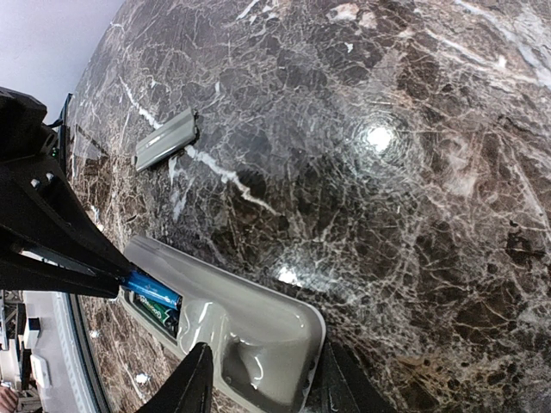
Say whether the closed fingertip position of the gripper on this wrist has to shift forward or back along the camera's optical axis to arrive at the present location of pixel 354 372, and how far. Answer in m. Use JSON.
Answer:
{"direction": "back", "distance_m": 0.022}

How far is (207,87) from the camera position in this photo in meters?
0.167

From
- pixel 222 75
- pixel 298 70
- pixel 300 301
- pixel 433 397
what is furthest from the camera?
pixel 222 75

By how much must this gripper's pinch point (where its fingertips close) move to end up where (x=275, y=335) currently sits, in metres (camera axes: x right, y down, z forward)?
(0.002, -0.010, -0.004)

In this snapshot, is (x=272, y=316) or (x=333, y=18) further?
(x=333, y=18)

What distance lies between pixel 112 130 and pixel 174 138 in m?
0.139

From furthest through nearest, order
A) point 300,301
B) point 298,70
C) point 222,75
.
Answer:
point 222,75 → point 298,70 → point 300,301

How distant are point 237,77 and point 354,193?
9.5cm

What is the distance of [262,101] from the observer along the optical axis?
0.448 ft

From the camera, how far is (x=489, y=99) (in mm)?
74

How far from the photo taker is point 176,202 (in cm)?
16.6

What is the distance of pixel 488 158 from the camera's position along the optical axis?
0.241 ft

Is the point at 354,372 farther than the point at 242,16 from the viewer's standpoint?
No

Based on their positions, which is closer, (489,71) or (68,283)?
(489,71)

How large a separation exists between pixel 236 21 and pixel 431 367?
0.671 ft

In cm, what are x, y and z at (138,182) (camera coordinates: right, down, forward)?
(-9.5, -1.8, 20.3)

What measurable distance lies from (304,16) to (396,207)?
0.351 ft

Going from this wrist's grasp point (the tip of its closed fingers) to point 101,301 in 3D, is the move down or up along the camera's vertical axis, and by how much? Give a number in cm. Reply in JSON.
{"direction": "down", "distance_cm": 3.1}

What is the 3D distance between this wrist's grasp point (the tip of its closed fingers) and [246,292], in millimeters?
24

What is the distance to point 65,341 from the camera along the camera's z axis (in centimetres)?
28.3

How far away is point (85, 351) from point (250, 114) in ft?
0.950

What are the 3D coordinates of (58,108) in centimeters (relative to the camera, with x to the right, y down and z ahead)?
(-46.9, -22.2, 52.5)

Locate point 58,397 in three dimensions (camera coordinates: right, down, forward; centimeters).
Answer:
(-33.1, 30.1, 31.9)

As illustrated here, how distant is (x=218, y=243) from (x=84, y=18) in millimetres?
559

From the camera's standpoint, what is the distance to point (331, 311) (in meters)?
0.099

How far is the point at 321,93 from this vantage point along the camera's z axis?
116 millimetres

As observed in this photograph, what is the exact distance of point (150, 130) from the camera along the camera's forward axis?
204mm
